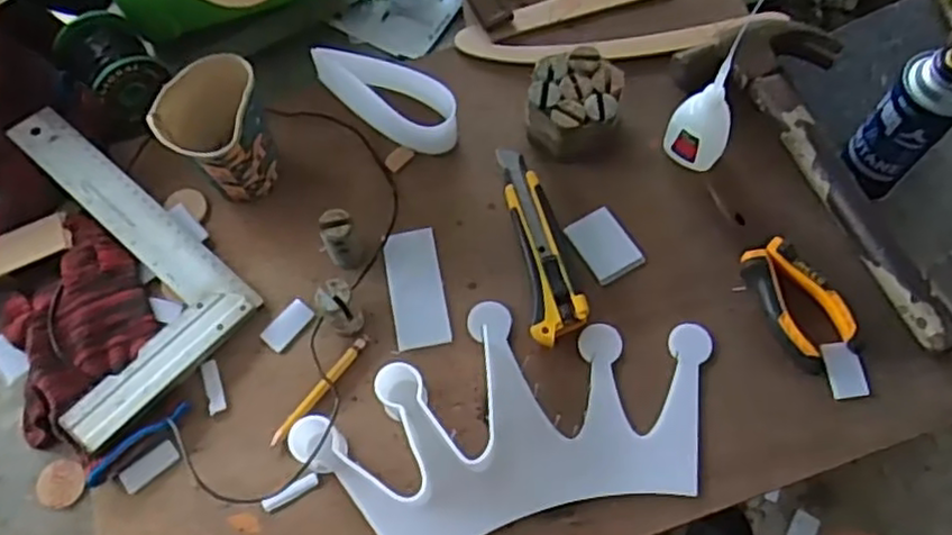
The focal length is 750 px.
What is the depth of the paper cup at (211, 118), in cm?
55.5
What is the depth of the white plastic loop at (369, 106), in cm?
60.9
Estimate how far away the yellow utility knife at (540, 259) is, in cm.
56.0
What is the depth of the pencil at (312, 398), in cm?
52.3
